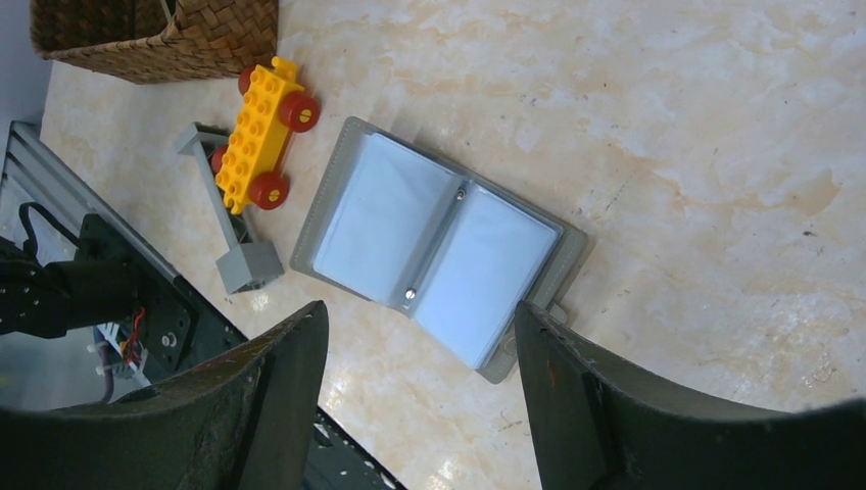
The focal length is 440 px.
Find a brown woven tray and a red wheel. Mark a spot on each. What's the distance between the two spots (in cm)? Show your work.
Brown woven tray: at (218, 48), depth ~ 31.1 cm
Red wheel: at (298, 111), depth ~ 30.7 cm
Difference in the image plane ~ 7.6 cm
Depth difference = 31.1 - 30.7 = 0.4 cm
Distance = sqrt(difference in the image plane**2 + depth difference**2) = sqrt(7.6**2 + 0.4**2) = 7.6 cm
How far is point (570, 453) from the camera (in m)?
0.091
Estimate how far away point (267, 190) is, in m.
0.326
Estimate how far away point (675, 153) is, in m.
0.219
